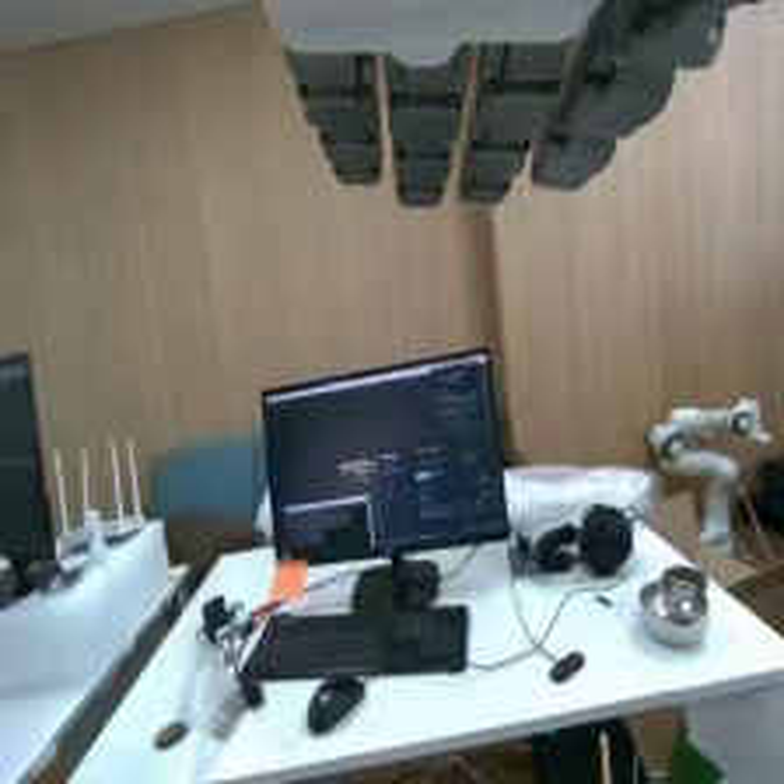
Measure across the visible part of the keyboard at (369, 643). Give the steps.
Actual span ≈ 43.5 cm
Endpoints: (252, 651), (465, 638)
Span in pixels = √((465 − 252)² + (651 − 638)²) = 213 px
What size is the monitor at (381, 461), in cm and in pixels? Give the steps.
Actual span ≈ 53.0 cm
Endpoints: (270, 477), (499, 446)
Span in pixels = √((499 − 270)² + (477 − 446)²) = 231 px
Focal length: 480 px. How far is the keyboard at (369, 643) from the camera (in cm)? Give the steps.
Distance from the camera = focal length × actual span ÷ span in pixels = 480 × 43.5 ÷ 213 = 98.0 cm
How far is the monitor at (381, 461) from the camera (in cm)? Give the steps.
Distance from the camera = focal length × actual span ÷ span in pixels = 480 × 53.0 ÷ 231 = 110.1 cm
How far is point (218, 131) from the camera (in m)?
2.635
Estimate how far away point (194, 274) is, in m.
2.700
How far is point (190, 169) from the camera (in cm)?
265.7
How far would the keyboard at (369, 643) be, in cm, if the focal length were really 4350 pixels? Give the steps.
Distance from the camera = focal length × actual span ÷ span in pixels = 4350 × 43.5 ÷ 213 = 888.4 cm
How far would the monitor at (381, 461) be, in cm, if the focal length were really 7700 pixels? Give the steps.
Distance from the camera = focal length × actual span ÷ span in pixels = 7700 × 53.0 ÷ 231 = 1766.7 cm
